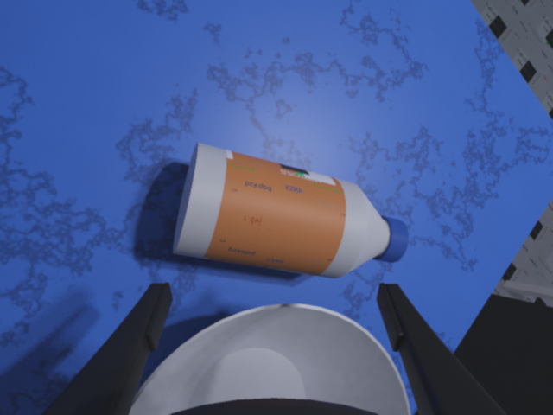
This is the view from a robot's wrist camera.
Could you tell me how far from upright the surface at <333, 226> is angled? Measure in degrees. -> 88
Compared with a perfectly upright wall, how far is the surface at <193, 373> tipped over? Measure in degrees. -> 37
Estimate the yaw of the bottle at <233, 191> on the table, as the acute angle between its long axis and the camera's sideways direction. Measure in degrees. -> 11
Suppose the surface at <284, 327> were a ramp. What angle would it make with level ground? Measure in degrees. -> 54
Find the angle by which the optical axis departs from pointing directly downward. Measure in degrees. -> 19
